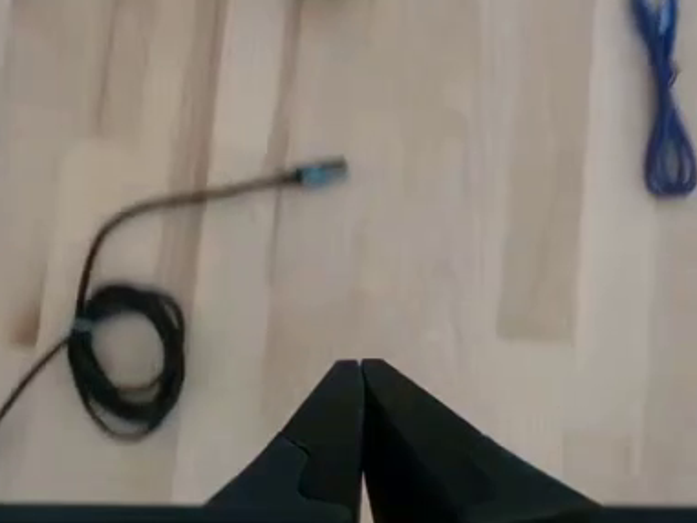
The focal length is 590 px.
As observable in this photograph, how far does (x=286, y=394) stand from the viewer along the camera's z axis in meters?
0.358

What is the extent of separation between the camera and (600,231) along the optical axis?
0.380 meters

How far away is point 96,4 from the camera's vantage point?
14.72 inches

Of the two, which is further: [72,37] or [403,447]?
[72,37]

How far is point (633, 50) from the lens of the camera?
1.287 feet

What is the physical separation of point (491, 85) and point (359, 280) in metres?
0.149

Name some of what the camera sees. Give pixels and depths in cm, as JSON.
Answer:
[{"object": "metal plug", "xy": [324, 174], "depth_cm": 36.5}]

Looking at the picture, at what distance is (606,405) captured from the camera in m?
0.370

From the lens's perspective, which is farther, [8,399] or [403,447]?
[8,399]

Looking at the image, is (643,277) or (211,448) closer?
(211,448)

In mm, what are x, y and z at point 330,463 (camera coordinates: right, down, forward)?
(-2, 23, 66)

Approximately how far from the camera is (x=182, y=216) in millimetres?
365

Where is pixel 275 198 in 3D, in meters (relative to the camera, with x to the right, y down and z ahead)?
(-0.046, -0.039, 0.370)

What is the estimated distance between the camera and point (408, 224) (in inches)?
14.70

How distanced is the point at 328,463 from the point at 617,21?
1.342 feet

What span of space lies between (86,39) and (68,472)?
274 millimetres

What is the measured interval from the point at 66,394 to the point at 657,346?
364 millimetres

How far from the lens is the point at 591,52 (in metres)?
0.390
